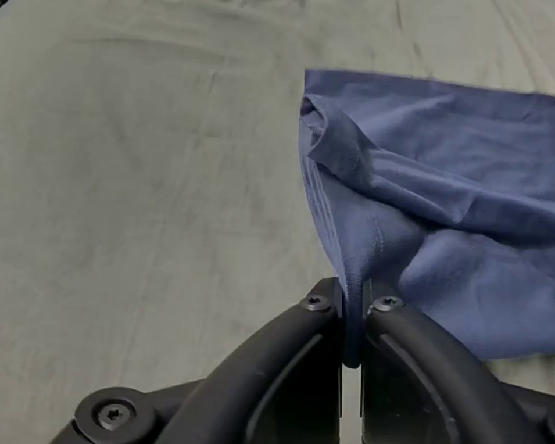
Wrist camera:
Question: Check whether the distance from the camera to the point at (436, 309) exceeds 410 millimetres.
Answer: No.

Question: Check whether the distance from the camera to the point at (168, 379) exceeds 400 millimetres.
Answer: No.

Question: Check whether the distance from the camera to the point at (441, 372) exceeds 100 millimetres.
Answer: No.

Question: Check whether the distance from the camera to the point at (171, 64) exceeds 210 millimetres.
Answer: Yes.

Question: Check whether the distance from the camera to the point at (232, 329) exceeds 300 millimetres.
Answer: No.

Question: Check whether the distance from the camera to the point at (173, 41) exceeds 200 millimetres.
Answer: Yes.

